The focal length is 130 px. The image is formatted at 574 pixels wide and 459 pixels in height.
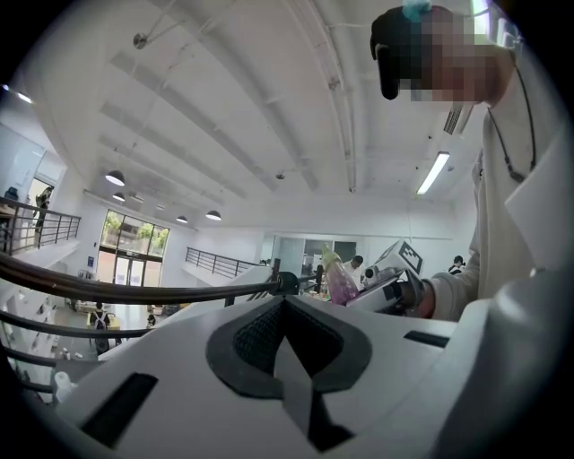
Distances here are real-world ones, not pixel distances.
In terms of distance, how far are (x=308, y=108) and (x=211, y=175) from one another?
358.3cm

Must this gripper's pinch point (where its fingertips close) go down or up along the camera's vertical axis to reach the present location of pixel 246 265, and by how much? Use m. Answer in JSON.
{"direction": "down", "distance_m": 1.349}

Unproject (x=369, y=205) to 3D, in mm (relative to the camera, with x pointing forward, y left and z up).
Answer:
(3288, -2307, 603)

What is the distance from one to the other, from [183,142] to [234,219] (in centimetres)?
341.0

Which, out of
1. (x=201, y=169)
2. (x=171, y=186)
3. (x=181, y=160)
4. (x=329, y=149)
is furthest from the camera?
(x=171, y=186)

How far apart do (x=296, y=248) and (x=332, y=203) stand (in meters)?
2.578

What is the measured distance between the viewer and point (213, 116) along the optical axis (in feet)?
7.252

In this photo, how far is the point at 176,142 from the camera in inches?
109.98

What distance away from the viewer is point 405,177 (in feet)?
8.222

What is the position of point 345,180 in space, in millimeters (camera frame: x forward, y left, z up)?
(3453, -1718, 1316)

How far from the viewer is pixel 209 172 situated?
3.949 m

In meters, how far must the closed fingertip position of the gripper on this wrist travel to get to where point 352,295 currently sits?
0.122

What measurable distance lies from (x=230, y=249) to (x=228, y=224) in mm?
1110

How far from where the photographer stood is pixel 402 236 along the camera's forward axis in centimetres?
270.2

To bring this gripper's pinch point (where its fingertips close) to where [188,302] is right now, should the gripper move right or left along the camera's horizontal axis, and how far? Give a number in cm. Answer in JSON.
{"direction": "left", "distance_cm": 51.9}

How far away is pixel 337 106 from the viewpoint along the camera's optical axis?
1492mm

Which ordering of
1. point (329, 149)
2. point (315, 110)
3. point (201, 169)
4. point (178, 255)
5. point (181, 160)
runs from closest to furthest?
point (315, 110) < point (329, 149) < point (181, 160) < point (201, 169) < point (178, 255)

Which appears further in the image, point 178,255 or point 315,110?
point 178,255

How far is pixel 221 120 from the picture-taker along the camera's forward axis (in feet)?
7.567

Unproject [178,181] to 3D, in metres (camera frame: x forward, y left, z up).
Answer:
(4.145, 3.930, 1.732)

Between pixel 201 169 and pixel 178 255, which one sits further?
pixel 178 255

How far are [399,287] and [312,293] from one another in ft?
7.457

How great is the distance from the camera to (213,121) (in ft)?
7.644

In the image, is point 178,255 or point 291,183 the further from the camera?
point 178,255

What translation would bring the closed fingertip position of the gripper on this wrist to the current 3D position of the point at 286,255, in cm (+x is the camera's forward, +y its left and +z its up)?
(561.3, -11.0, -115.1)

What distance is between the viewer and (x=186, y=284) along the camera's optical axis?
557.7cm

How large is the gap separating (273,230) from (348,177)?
2.836 m
